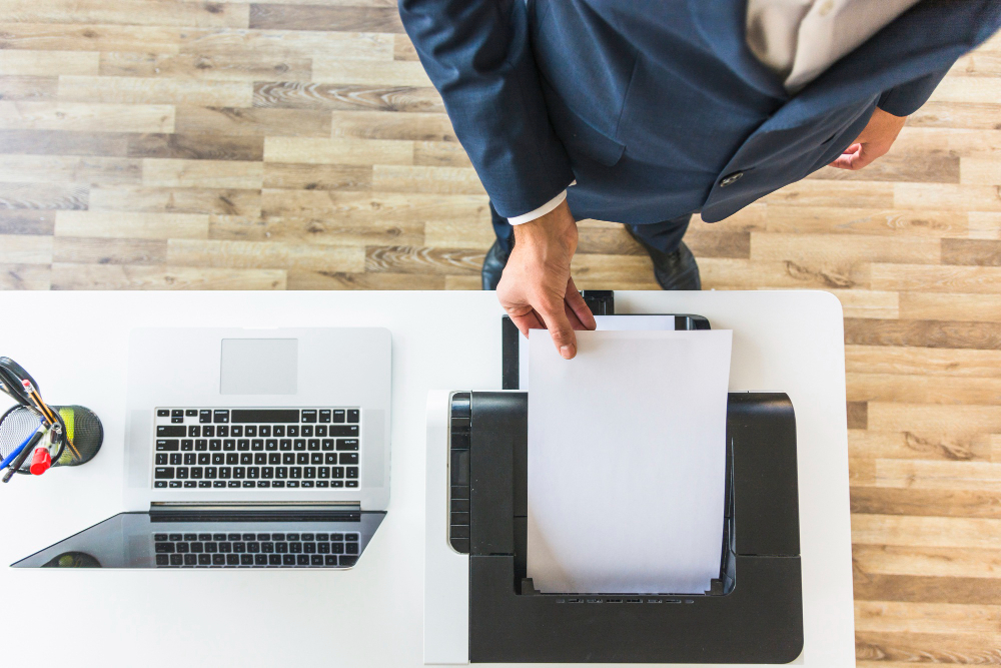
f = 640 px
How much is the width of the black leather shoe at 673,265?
My estimate is 9.2 cm.
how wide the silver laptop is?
33.1 cm or so.
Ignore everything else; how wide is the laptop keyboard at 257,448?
I'd estimate 26.2 cm.
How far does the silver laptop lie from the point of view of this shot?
82.4 cm or so.
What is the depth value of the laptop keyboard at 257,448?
Roughly 82.4 cm from the viewpoint.
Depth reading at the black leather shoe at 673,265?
Depth: 127.3 cm.
